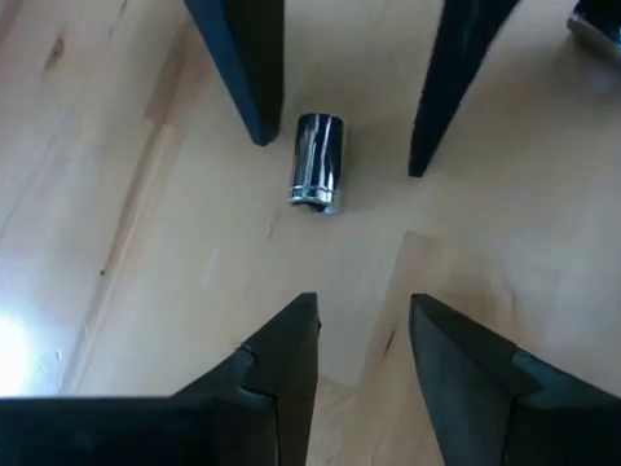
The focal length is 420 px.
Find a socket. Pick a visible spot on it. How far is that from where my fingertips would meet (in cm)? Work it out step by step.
Where the fingertips would meet: pixel (366, 310), depth: about 11.0 cm
Socket: pixel (317, 161), depth: about 12.5 cm
Forward = object depth - fingertip depth = 12.5 - 11.0 = 1.5 cm
Right of the fingertips: about -1.3 cm
Down from the fingertips: about -4.2 cm
Distance = sqrt(forward^2 + right^2 + down^2) = sqrt(1.5^2 + (-1.3)^2 + (-4.2)^2) = 4.6 cm
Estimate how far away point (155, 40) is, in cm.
16.9
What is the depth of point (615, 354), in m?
0.10
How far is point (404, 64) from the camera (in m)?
0.14
